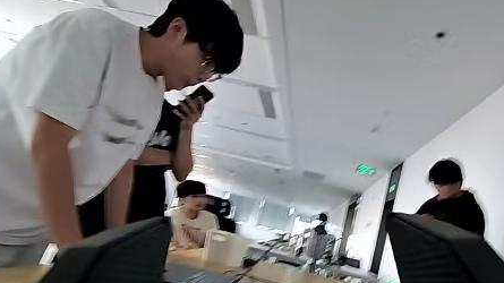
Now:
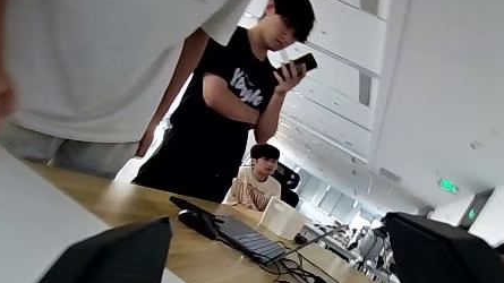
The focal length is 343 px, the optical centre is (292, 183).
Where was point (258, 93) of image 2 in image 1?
[165, 133]
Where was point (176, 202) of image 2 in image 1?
hidden
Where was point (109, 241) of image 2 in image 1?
on the gripper
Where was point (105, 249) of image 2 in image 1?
on the gripper
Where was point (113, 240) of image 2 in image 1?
on the gripper
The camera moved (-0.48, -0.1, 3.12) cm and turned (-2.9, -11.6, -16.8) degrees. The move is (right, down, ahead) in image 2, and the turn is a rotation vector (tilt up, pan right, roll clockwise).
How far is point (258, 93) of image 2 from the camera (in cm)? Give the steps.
In image 1: (165, 133)
Lens distortion: small
With the camera's turn undone = (165, 133) rotated by (2.9, 11.6, 16.8) degrees = (259, 95)
Parallax in y = 95 − 93 = 2 px, too small to triangulate
Depth ≈ 116.8 cm
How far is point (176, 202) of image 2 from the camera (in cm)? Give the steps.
In image 1: hidden, so can't triangulate
Depth ≈ 90.6 cm
